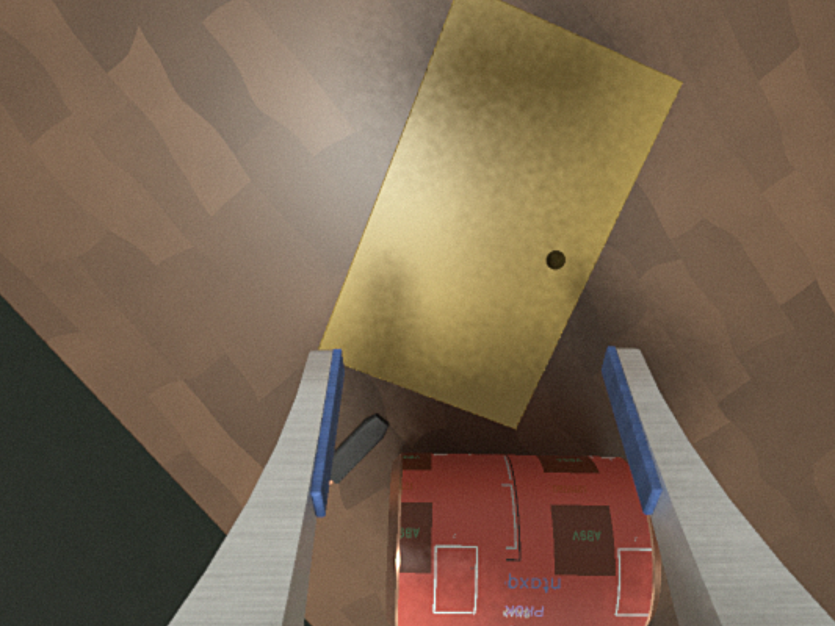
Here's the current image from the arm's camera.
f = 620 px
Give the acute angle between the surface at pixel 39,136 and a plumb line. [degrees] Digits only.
90
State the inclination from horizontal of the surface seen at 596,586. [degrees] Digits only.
10
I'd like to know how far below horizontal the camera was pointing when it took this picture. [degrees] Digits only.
73
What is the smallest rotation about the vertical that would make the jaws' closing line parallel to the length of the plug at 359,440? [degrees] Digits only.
47
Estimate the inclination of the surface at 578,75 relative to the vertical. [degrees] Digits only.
90
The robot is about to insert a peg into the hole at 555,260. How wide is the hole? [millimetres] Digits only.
8
